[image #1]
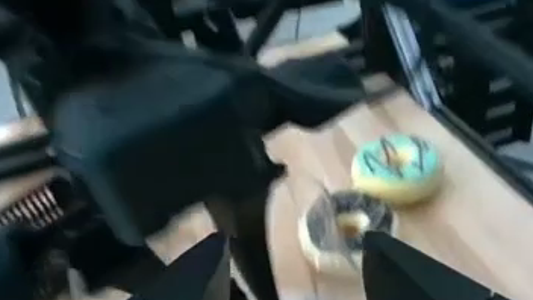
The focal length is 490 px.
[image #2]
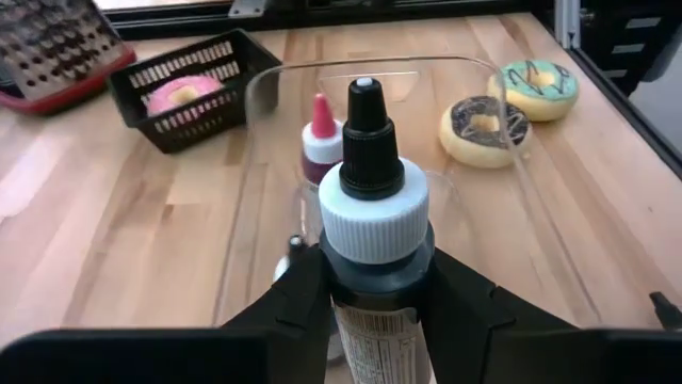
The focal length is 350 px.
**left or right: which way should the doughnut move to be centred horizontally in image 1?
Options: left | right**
left

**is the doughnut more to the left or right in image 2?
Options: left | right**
right

